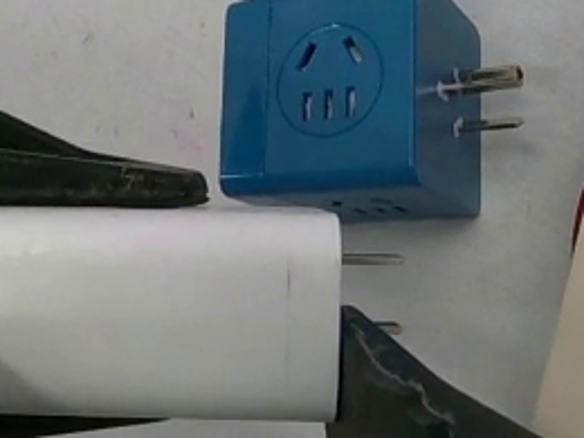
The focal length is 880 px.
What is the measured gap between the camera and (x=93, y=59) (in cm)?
36.0

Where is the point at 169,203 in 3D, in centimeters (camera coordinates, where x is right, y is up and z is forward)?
(-2.2, 0.3, 15.6)

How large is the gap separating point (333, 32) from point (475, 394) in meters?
0.115

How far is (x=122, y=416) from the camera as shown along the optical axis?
0.425ft

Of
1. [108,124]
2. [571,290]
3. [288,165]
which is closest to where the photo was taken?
[571,290]

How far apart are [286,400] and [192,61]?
0.229 meters

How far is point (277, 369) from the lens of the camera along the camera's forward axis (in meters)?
0.127

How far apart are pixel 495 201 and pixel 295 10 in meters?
0.085

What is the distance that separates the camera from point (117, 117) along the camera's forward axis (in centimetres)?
35.0

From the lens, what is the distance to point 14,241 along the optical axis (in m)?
0.126

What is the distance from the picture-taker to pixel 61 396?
0.126m

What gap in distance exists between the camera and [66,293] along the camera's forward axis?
126 millimetres

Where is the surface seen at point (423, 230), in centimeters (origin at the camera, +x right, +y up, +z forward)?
(4.1, -0.4, 28.3)

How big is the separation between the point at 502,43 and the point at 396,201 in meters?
0.070

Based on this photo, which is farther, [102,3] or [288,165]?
[102,3]

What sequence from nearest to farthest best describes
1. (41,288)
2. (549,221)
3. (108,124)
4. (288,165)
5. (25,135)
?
(41,288) → (25,135) → (288,165) → (549,221) → (108,124)

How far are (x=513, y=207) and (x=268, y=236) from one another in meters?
0.159

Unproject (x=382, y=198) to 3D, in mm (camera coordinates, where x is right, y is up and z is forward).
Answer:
(25, 6, 248)

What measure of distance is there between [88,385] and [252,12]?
15.4 centimetres

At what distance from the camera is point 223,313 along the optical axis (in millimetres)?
126

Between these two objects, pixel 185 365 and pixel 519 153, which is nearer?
pixel 185 365

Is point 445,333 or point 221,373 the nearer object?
point 221,373

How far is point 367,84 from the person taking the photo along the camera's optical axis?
0.233m
